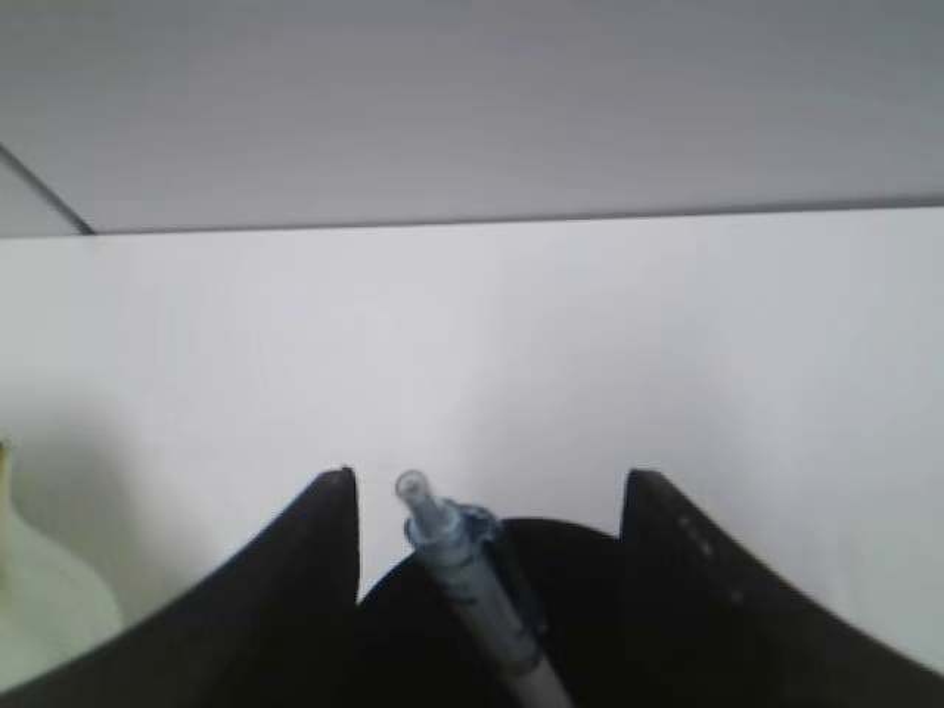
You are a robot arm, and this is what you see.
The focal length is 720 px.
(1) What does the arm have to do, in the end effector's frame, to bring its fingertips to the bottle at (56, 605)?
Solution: 11.5 centimetres to the left, 6.5 centimetres down, 5.7 centimetres forward
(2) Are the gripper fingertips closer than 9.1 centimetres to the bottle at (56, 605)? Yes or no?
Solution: no
